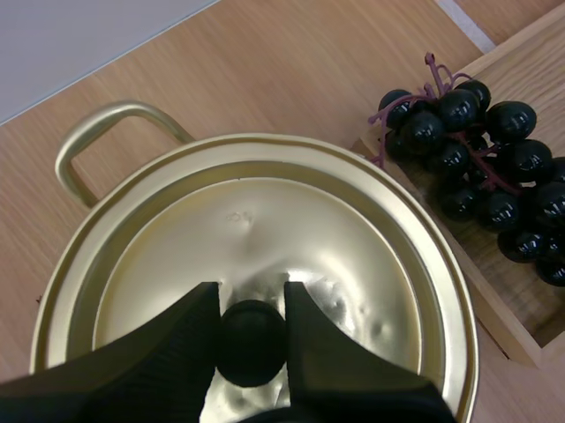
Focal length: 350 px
(1) Check if the point at <289, 24> is closer to camera than the black round knob near <252, 348>. (Y/N)
Solution: N
(2) What's the distance to the point at <16, 223> from the camera position in inches?
Solution: 8.4
(3) I'm checking: the point at <392, 17> further than 20 in from the camera? (Y/N)
Solution: N
(4) Please give distance of the point at <54, 315> from the black round knob near <252, 348>. Measure in inches.
Solution: 3.3
(5) Can you see whether the point at <535, 188> or the point at <113, 346> is farther from the camera?
Solution: point at <535, 188>
(6) Range to the point at <54, 315> in inches?
Solution: 5.3
